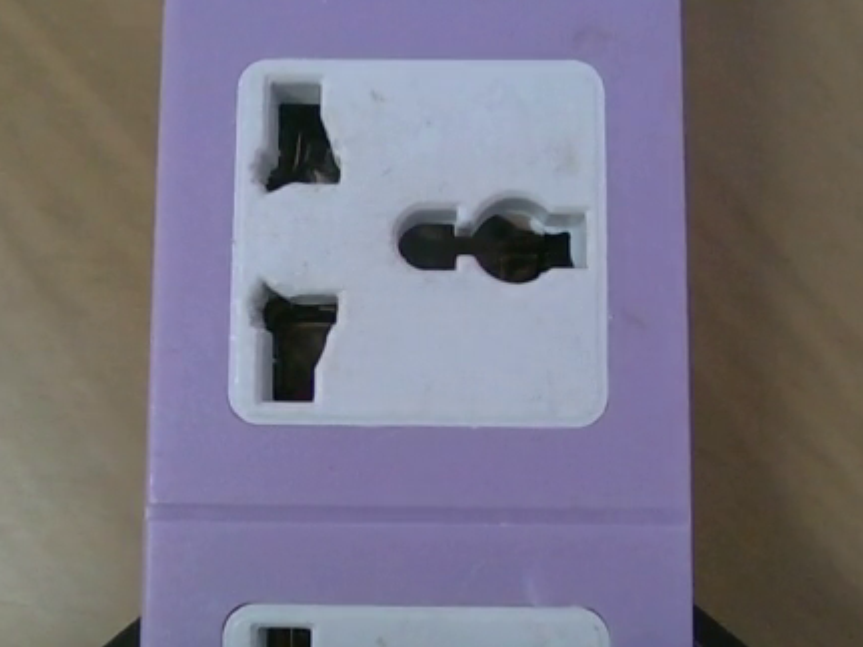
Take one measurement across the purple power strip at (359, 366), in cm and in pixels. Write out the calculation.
True size ≈ 4.7 cm
Opposite edges: (153, 366), (685, 366)
Size in the image = 685 − 153 = 532 px
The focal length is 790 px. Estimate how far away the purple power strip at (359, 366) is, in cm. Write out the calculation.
Depth = focal length × true size ÷ size in the image = 790 × 4.7 ÷ 532 = 7.0 cm
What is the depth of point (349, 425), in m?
0.068
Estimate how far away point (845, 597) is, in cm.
9.6
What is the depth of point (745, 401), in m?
0.099
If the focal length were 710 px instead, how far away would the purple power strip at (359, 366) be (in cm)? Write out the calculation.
Depth = focal length × true size ÷ size in the image = 710 × 4.7 ÷ 532 = 6.3 cm
